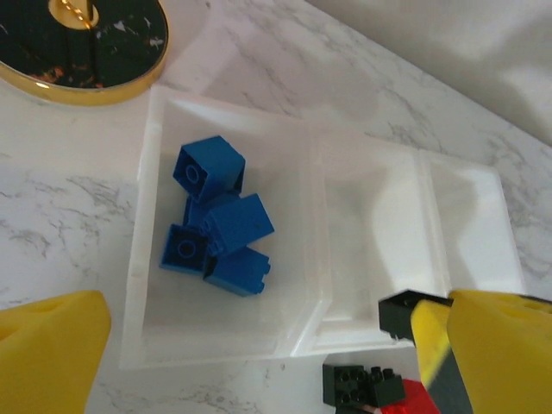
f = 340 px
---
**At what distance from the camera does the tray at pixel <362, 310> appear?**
33.4 centimetres

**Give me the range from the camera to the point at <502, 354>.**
7.3 centimetres

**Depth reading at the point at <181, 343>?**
21.7 centimetres

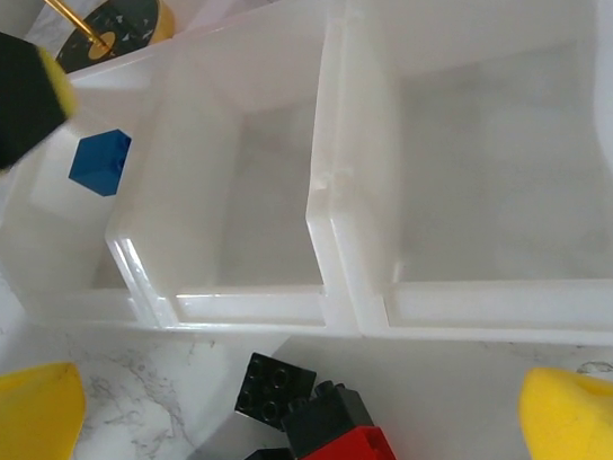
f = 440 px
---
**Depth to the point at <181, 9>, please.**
44.5 centimetres

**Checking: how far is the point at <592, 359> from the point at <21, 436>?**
20.9 centimetres

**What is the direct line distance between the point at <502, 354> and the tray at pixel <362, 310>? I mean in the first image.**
27.4 centimetres

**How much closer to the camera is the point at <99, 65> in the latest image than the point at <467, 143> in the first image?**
18.1 centimetres

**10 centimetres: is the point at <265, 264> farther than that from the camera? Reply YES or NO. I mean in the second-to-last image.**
YES

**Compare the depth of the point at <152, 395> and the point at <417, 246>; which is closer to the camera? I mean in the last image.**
the point at <417, 246>

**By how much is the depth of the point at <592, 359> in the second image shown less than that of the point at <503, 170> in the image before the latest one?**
32.8 centimetres

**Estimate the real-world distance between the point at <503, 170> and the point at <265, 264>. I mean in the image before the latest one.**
45.2 centimetres

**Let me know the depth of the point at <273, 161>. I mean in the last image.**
30.9 centimetres

